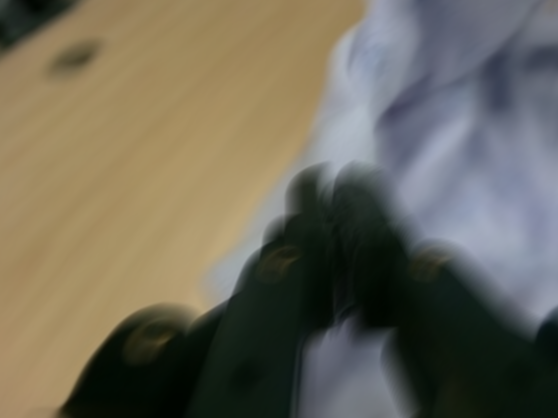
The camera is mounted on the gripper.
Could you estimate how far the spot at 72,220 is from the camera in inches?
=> 10.0
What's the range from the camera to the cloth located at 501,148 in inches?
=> 8.5
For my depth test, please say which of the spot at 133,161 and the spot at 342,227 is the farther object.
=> spot at 133,161
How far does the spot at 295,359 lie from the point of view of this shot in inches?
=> 2.1
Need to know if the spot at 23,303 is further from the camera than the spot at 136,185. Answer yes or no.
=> No.
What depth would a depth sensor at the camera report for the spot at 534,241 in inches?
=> 7.2
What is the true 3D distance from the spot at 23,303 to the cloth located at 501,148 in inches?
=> 11.5
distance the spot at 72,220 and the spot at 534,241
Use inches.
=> 10.8
